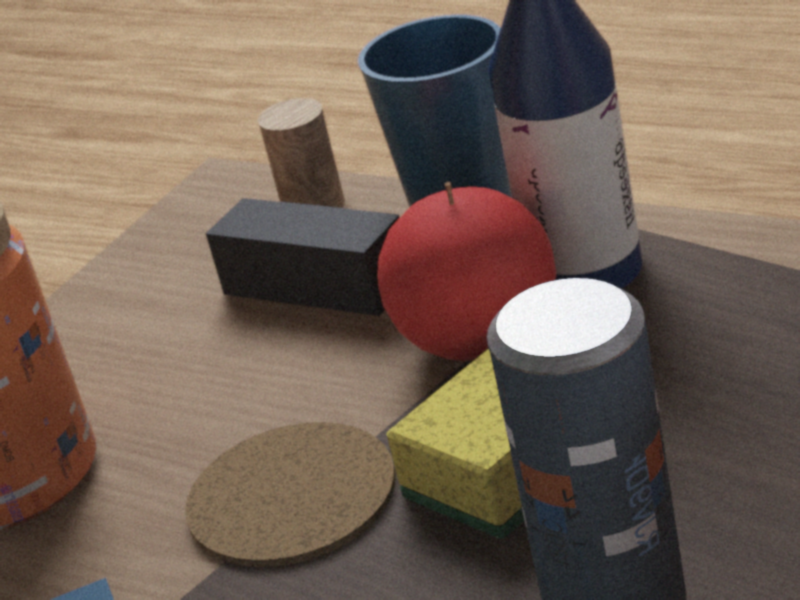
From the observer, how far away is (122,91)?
9.285ft

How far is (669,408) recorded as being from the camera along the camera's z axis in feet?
2.504

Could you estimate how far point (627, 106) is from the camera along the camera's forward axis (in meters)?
2.444

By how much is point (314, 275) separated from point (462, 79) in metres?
0.121

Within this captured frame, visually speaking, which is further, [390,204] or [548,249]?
[390,204]

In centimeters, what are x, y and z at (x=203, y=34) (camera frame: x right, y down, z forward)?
(-32.7, -44.1, 296.1)

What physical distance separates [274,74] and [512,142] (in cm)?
198.9

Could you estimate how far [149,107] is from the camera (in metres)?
2.758

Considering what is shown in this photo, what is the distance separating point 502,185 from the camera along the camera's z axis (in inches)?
35.25

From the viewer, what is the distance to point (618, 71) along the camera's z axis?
8.331 feet

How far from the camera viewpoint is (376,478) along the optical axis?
2.481 ft

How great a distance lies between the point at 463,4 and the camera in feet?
9.352

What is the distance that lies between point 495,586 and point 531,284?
0.154 m

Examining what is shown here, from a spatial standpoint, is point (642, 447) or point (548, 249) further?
point (548, 249)

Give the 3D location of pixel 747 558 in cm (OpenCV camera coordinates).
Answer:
(13.2, 9.8, 67.6)

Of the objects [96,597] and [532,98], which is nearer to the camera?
[96,597]

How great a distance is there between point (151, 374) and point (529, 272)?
203mm
